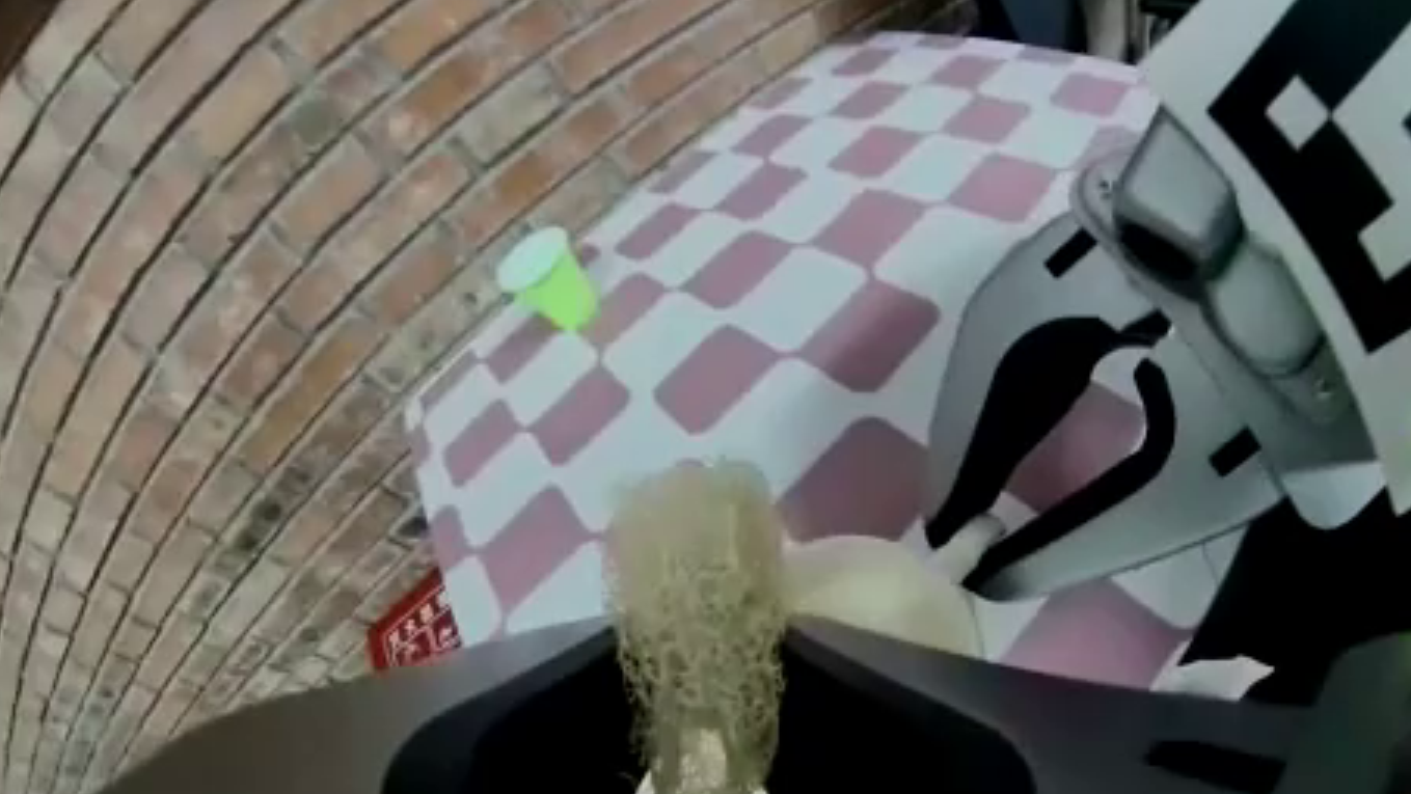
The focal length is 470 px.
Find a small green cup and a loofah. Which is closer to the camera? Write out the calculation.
Small green cup: pixel (546, 272), depth ≈ 37.6 cm
Loofah: pixel (696, 540), depth ≈ 8.7 cm
Compare the depths: 8.7 < 37.6
Closer: loofah
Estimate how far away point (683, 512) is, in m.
0.09
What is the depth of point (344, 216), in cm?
37.7
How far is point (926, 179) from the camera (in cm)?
36.1
